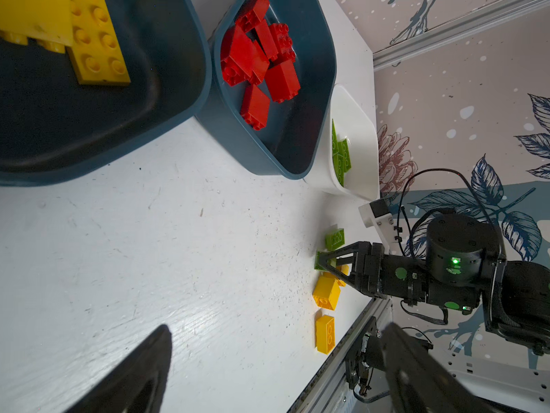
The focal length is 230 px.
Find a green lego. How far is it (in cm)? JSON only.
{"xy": [333, 238], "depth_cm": 45.4}
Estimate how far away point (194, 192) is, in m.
0.23
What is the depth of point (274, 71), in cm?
30.9
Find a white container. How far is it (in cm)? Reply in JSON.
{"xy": [354, 128], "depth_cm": 50.1}
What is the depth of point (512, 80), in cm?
59.8
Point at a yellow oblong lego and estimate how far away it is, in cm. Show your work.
Location: (95, 53)
Edge pixels: (67, 52), (116, 37)
Apparent span = sqrt((116 - 67)^2 + (52 - 37)^2) = 51 px
Actual span: about 3.4 cm
Distance = focal length * actual span / apparent span = 230 * 3.4 / 51 = 15.3 cm
